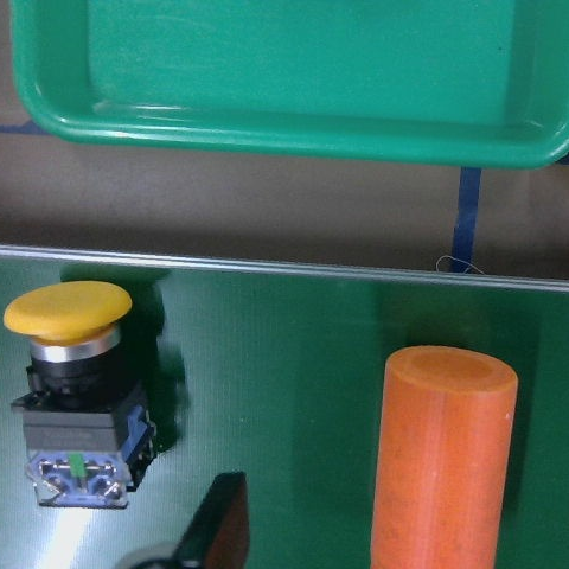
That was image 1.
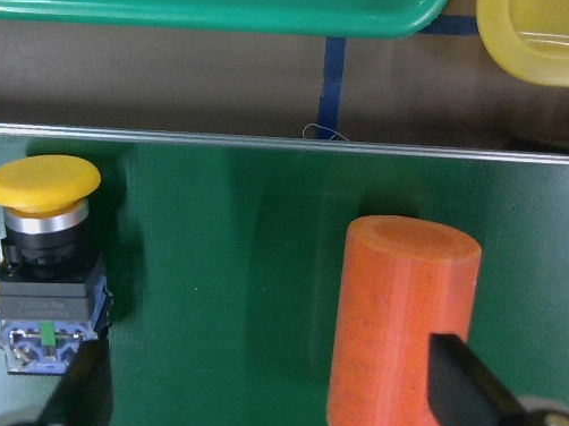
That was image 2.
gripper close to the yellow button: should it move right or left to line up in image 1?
left

